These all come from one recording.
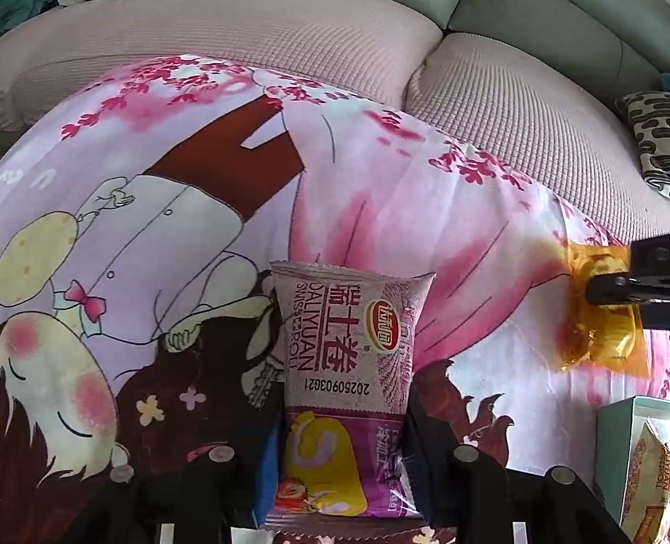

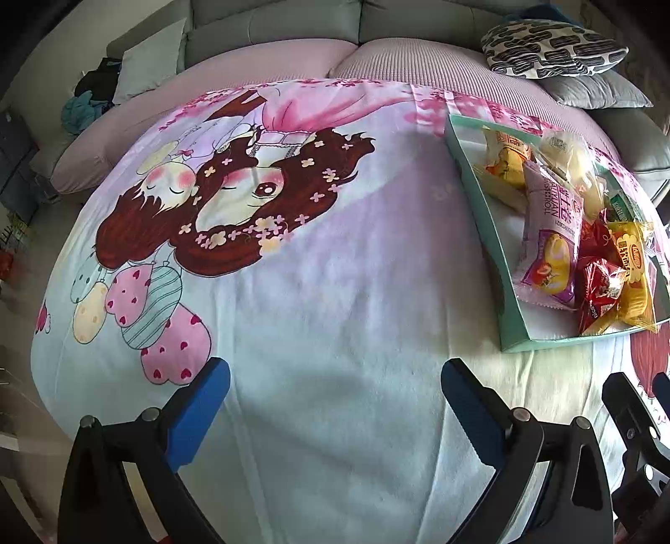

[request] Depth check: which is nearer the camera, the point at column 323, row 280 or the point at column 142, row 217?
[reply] point at column 323, row 280
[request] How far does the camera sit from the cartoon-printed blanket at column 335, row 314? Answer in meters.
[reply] 0.155
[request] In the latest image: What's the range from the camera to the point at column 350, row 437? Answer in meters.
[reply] 0.122
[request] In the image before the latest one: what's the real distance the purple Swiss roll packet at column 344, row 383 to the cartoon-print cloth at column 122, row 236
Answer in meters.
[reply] 0.132
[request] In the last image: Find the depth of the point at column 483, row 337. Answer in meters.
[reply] 0.139
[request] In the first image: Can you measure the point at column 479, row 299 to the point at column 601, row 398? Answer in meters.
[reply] 0.117
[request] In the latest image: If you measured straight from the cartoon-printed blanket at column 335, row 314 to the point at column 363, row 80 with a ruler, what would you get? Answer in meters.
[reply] 0.379
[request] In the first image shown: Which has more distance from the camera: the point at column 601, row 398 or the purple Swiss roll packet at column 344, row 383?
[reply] point at column 601, row 398
